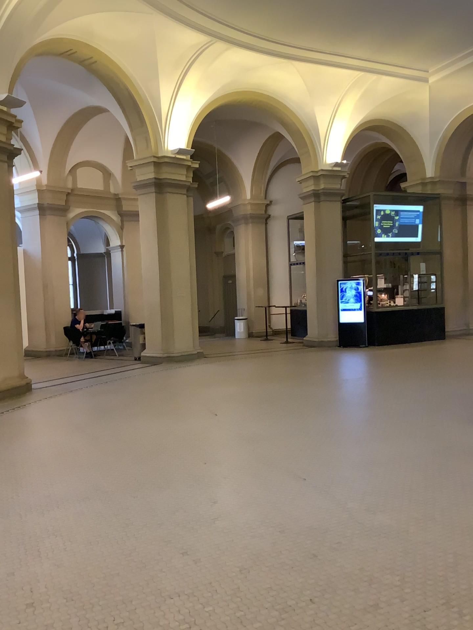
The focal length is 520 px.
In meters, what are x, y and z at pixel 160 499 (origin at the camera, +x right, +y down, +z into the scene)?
(-0.58, 1.47, 4.02)

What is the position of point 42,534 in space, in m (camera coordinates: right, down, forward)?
(-1.30, 1.52, 3.52)

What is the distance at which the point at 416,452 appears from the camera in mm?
4879

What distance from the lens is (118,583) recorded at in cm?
292

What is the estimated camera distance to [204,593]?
281 cm

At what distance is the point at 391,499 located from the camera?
12.7 feet

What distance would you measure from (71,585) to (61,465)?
2.10 metres

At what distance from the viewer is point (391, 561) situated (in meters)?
3.02

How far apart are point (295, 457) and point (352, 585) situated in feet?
6.88

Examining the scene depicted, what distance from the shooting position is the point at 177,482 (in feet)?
14.3

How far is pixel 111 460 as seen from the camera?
4984 millimetres

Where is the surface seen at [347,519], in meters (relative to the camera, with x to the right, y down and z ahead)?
(0.77, 1.45, 3.59)

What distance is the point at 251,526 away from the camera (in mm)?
3531

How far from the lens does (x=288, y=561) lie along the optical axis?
3.08 metres
